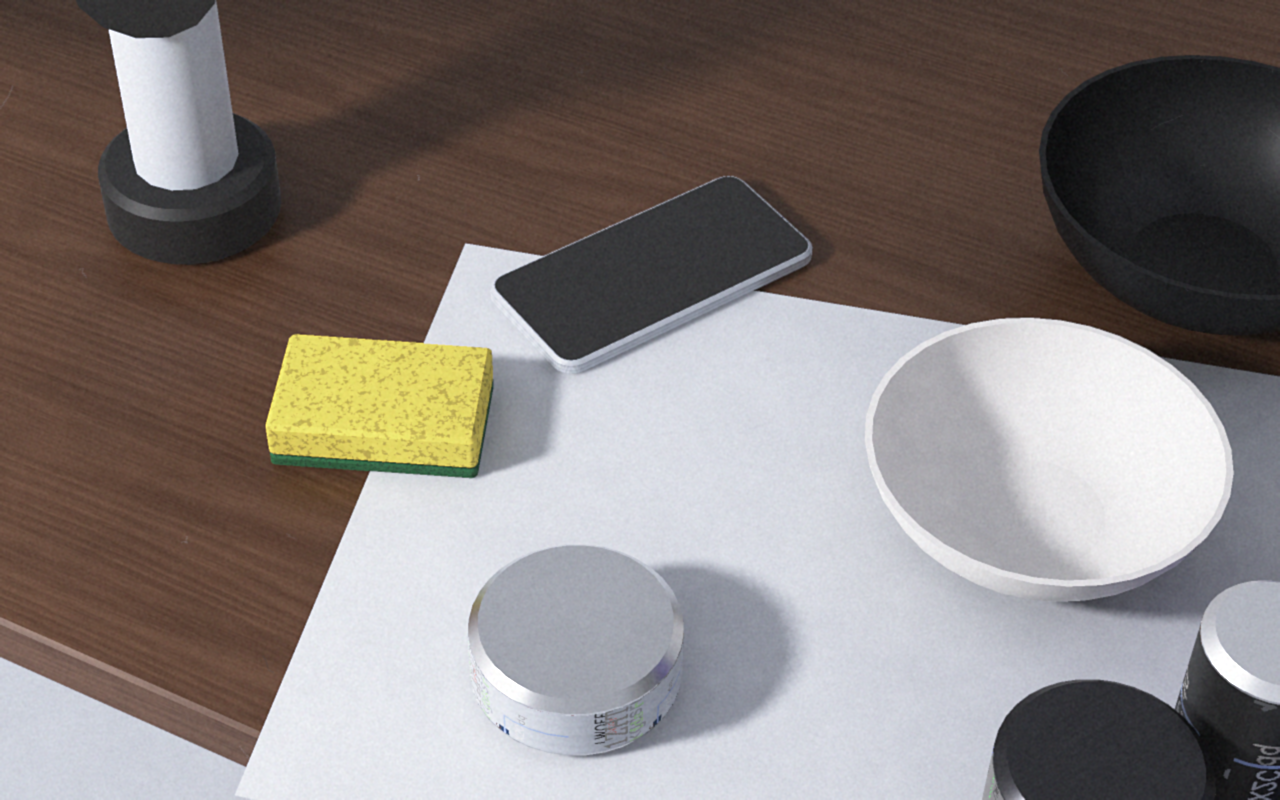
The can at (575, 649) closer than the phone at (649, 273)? Yes.
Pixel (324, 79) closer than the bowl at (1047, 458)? No.
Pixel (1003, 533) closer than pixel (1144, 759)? No.
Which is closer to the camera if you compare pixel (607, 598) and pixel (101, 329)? Pixel (607, 598) is the nearer one.
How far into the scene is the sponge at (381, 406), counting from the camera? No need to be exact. About 0.98m.
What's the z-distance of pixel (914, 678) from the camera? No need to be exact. Estimated at 0.92m.
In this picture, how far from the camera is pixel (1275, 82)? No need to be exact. I'd estimate 1.10m.
